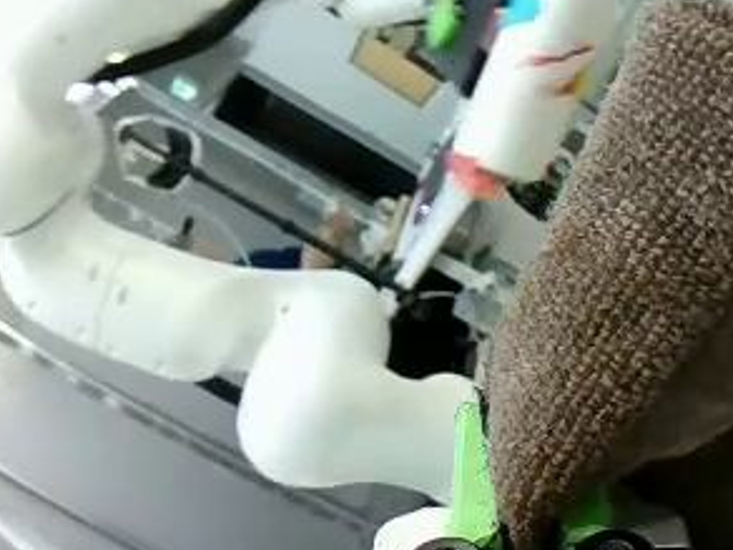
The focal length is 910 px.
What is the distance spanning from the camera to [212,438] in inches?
148.97

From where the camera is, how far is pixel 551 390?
11.2 centimetres

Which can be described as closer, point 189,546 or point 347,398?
point 347,398

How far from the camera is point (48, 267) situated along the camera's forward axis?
72.0 centimetres

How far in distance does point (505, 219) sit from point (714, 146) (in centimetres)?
231.7

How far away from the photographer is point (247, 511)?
3.679m

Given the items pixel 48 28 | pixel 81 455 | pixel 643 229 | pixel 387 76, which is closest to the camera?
pixel 643 229

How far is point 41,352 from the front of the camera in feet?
11.735

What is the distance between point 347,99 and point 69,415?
286.9 cm

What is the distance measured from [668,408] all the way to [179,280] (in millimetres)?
674

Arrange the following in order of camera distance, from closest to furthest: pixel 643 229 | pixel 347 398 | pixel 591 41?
pixel 643 229 < pixel 591 41 < pixel 347 398

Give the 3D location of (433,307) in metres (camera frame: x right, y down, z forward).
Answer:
(0.178, 0.089, 2.489)

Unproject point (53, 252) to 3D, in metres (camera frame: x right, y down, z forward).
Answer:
(-0.254, -0.014, 0.720)

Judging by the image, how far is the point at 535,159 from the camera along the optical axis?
422 millimetres

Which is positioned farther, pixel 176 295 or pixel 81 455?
pixel 81 455

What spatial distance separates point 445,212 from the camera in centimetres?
234.8

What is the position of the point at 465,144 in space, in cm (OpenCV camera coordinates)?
(4.7, -6.2, 43.3)

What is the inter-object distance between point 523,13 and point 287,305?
444 millimetres

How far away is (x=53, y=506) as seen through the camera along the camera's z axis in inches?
125.22

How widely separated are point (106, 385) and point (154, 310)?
3.093 meters

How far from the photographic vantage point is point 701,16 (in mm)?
100

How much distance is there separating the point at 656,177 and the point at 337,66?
5.571m

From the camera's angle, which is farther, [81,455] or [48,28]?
[81,455]
